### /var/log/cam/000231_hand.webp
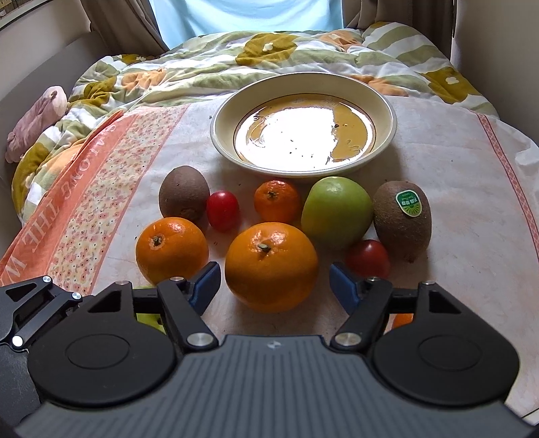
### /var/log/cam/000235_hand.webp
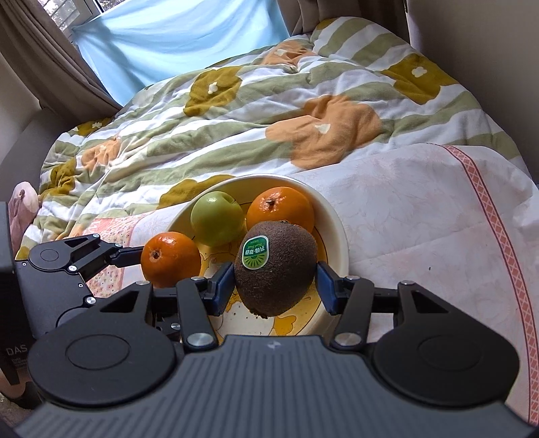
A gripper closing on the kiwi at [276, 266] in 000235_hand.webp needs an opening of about 0.043 meters.
